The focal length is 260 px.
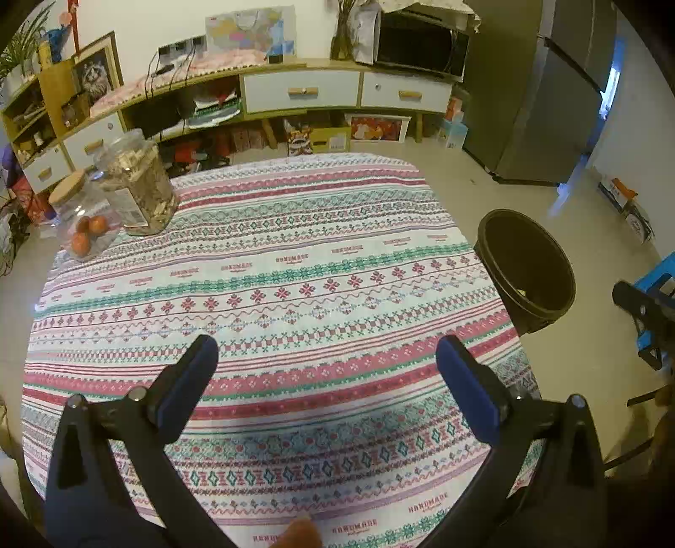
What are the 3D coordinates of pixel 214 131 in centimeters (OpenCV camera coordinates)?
(-48.0, -57.5, 93.7)

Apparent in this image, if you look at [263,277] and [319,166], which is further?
[319,166]

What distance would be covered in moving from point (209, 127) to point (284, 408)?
40.36 inches

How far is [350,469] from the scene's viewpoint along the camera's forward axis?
17.4cm

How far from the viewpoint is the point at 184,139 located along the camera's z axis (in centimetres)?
89.6

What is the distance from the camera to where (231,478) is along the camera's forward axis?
0.531 ft

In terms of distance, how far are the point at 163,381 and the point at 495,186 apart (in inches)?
53.59

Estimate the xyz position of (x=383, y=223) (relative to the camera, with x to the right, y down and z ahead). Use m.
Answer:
(0.081, -0.058, 0.358)

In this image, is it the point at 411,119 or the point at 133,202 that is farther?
the point at 411,119

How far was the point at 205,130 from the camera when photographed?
0.922 meters

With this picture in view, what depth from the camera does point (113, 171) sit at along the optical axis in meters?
0.246

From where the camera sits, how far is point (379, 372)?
0.234 m

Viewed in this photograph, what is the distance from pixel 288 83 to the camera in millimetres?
825

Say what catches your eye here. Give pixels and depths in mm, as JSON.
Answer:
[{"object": "tabletop", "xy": [295, 270], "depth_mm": 307}, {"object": "jar", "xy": [137, 190], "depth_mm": 272}, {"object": "cabinet", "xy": [304, 91], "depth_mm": 862}]

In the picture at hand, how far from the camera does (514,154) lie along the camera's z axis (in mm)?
906

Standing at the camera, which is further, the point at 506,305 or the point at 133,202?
the point at 506,305

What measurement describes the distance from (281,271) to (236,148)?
100.3 cm

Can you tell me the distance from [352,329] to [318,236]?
134 millimetres
